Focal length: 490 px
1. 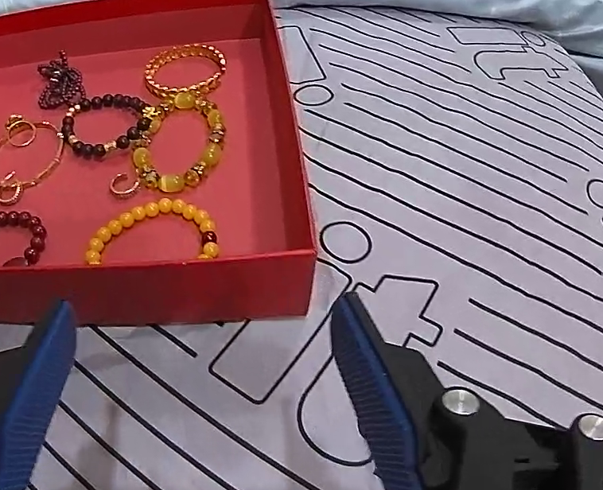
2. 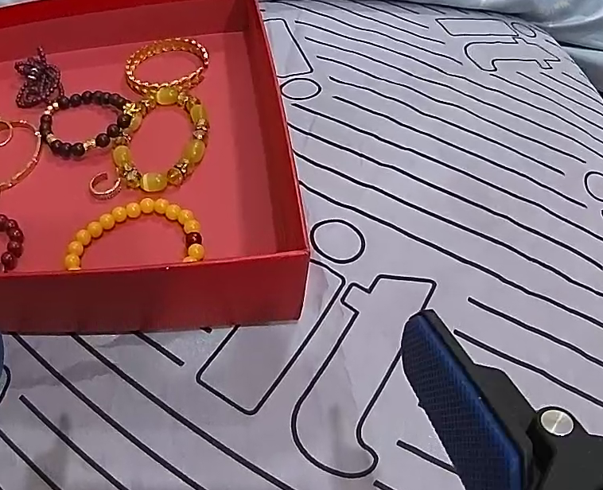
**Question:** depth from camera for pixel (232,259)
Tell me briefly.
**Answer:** The scene depth at pixel (232,259) is 16.3 cm.

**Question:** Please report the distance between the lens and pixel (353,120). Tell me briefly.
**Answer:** In camera coordinates, pixel (353,120) has a depth of 28.3 cm.

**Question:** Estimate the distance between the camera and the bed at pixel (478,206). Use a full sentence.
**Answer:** The range from the camera to the bed at pixel (478,206) is 24.9 cm.

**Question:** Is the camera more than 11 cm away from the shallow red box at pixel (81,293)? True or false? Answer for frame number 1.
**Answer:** True

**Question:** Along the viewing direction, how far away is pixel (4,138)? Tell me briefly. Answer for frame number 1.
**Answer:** The distance from the camera to pixel (4,138) is 27.5 cm.

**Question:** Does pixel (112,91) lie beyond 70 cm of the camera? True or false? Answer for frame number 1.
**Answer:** False

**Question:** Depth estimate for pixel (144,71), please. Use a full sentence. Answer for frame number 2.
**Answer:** The distance from the camera to pixel (144,71) comes out to 30.4 cm.

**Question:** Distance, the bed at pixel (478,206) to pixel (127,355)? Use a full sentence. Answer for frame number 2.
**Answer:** Taking depth into account, the bed at pixel (478,206) and pixel (127,355) are 18.6 cm apart.

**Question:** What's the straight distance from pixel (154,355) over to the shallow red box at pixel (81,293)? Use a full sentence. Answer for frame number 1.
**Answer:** Pixel (154,355) and the shallow red box at pixel (81,293) sit about 4.3 cm from each other.

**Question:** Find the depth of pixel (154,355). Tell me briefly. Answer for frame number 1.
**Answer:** Measured from the camera, pixel (154,355) is 20.5 cm away.

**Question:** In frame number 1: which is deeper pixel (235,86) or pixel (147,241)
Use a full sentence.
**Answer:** Comparing pixel (235,86) with pixel (147,241), the object at greater depth is pixel (235,86).

